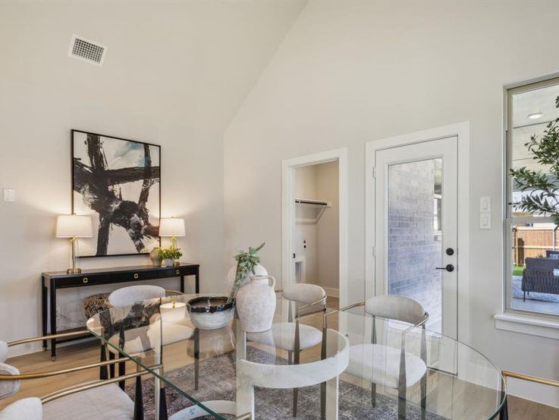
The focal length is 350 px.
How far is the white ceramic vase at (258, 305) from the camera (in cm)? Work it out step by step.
Opposite edges: (255, 276), (255, 333)
Actual size ~ 32.7 cm
Apparent size = 333 - 276 = 57 px
Depth = focal length * actual size / apparent size = 350 * 32.7 / 57 = 200.8 cm
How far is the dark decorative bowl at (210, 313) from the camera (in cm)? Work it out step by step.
Opposite edges: (187, 312), (234, 312)
Actual size ~ 29.3 cm
Apparent size = 234 - 187 = 47 px
Depth = focal length * actual size / apparent size = 350 * 29.3 / 47 = 218.2 cm
